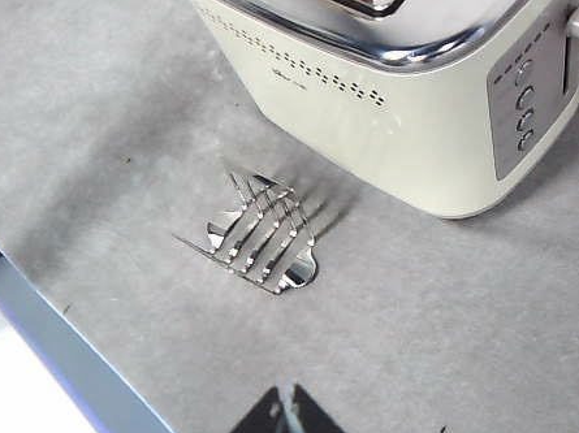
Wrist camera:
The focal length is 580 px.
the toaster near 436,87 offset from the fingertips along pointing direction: 20 centimeters
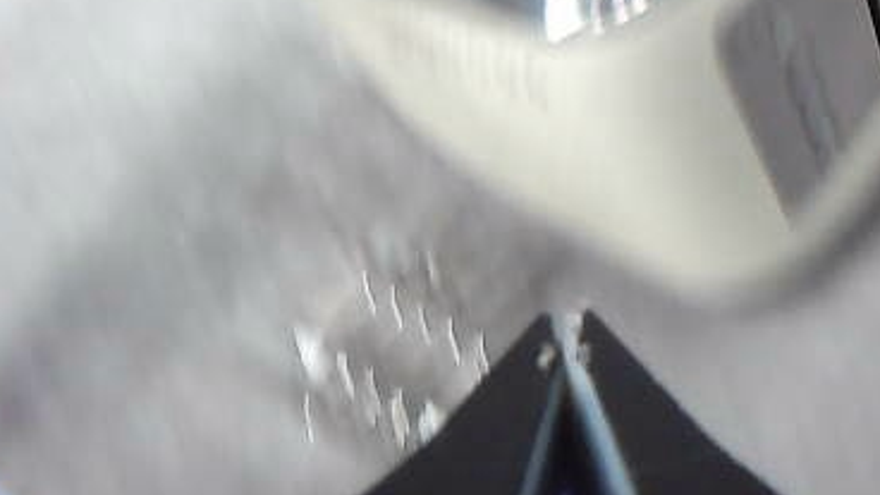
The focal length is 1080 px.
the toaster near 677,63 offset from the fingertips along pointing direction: 19 centimeters
